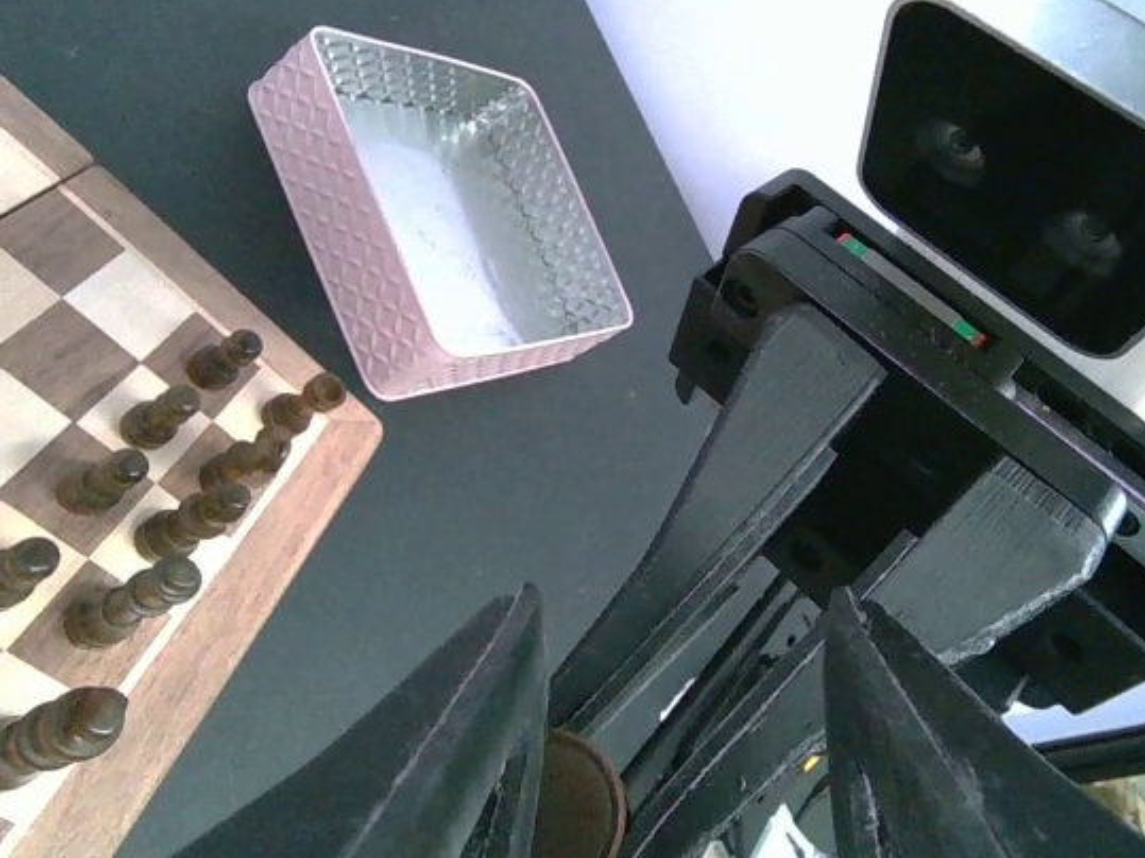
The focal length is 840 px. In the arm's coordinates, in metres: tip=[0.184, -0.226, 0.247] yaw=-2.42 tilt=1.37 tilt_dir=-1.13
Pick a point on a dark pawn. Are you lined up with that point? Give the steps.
Dark pawn: at (73, 729)
Where the gripper would land if lowered straight down: (564, 681)
Gap right in the image ≈ -0.005 m
Gap up in the image ≈ 0.023 m (as if seen from straight overhead; perspective puts the point's pixel below the landing spot)
Image right, in the arm's axes = (cos(yaw), sin(yaw)) = (cos(-2.42), sin(-2.42)) = (-0.751, -0.661)
Image up, in the arm's axes = (-sin(yaw), cos(yaw)) = (0.661, -0.751)
Move = gap right × image right + gap up × image up = -0.005 × (-0.751, -0.661) + 0.023 × (0.661, -0.751) = (0.019, -0.014) m
Goal = tip + move = (0.184, -0.226) + (0.019, -0.014) = (0.203, -0.240) m
Distance to move = √(0.019² + (-0.014)²) = 0.024 m
Lined up (within 0.02 m)? 0.024 ≥ 0.02, so no
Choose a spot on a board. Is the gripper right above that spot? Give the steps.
Board: at (111, 304)
Where the gripper would land if lowered straight down: (564, 681)
Gap right in the image ≈ -0.042 m
Gap up in the image ≈ 0.160 m
Image right, in the arm's axes = (cos(yaw), sin(yaw)) = (cos(-2.42), sin(-2.42)) = (-0.751, -0.661)
Image up, in the arm's axes = (-sin(yaw), cos(yaw)) = (0.661, -0.751)
Move = gap right × image right + gap up × image up = -0.042 × (-0.751, -0.661) + 0.160 × (0.661, -0.751) = (0.137, -0.092) m
Goal = tip + move = (0.184, -0.226) + (0.137, -0.092) = (0.321, -0.318) m
Distance to move = √(0.137² + (-0.092)²) = 0.165 m
Lined up (within 0.02 m)? 0.165 ≥ 0.02, so no
